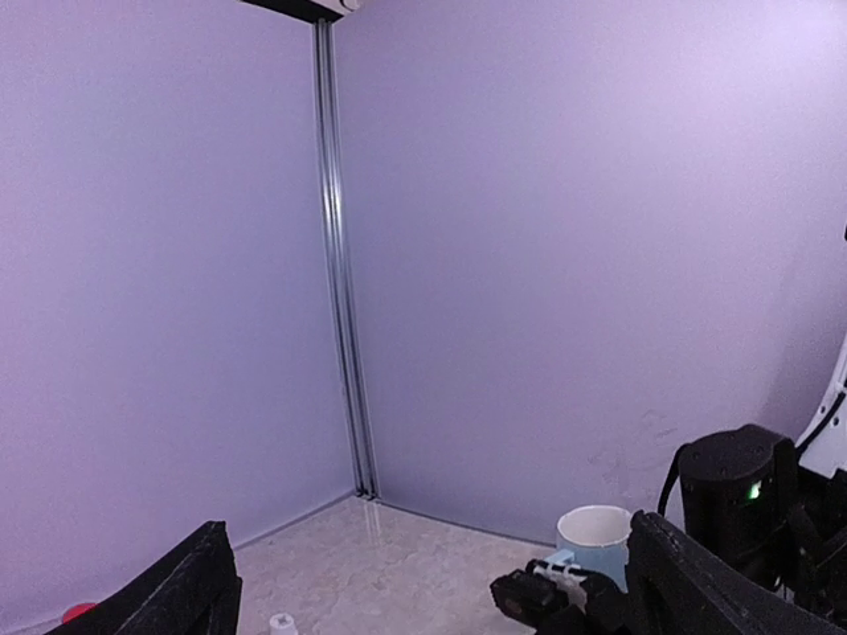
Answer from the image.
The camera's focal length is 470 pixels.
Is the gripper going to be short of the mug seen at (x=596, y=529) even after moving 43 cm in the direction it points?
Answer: no
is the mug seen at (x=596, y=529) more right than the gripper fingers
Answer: yes
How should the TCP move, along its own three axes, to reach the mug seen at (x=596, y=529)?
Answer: right: 17.8 cm, down: 30.0 cm and forward: 22.8 cm
